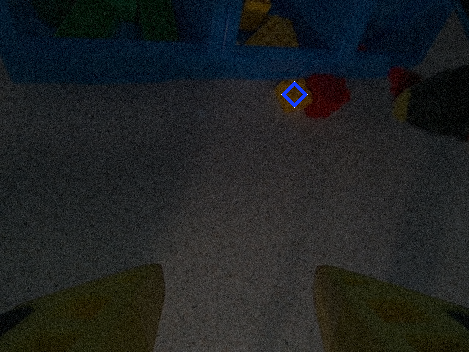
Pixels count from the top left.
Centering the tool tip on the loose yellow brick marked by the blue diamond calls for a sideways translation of 6.0 cm to the right.
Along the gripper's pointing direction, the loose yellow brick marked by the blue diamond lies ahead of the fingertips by 25.2 cm.
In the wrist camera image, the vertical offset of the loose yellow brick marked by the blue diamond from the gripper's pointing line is 1.0 cm up.
